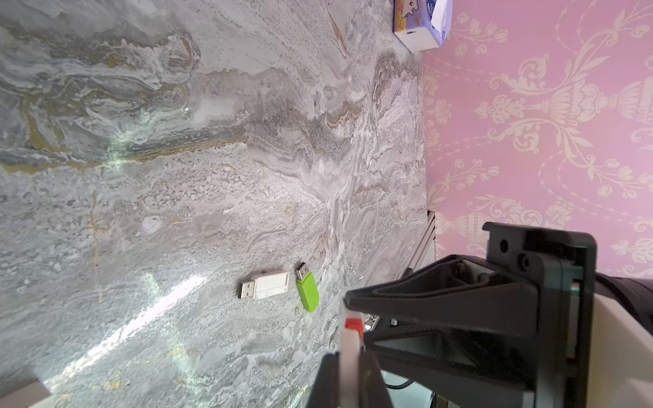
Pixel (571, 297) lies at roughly 0.118 meters from the camera.
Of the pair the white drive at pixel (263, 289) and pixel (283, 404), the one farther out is pixel (283, 404).
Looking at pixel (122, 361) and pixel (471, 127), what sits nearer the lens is pixel (122, 361).
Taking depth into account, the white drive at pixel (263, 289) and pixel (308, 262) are 0.073 meters apart.
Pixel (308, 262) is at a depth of 0.321 meters.
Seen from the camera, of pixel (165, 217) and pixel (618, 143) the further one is pixel (618, 143).
